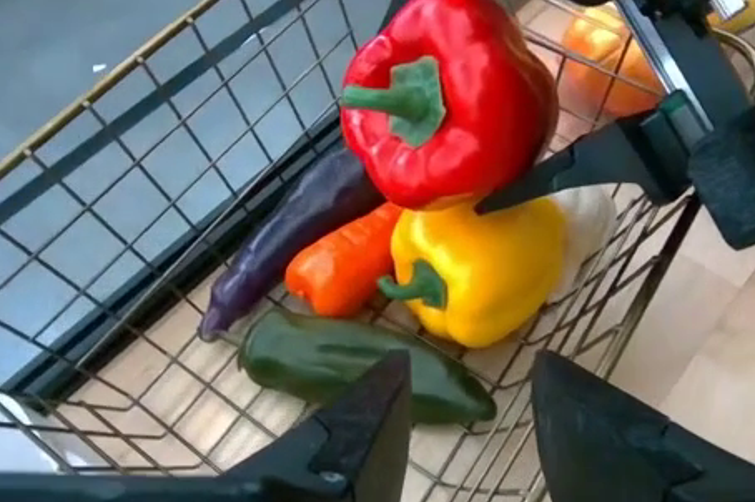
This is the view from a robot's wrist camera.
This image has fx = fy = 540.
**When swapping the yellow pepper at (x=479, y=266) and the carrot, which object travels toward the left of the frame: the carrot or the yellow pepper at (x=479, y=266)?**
the yellow pepper

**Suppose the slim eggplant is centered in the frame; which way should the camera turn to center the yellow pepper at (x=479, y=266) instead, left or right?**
right

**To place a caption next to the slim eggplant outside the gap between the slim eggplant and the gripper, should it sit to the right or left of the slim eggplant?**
left

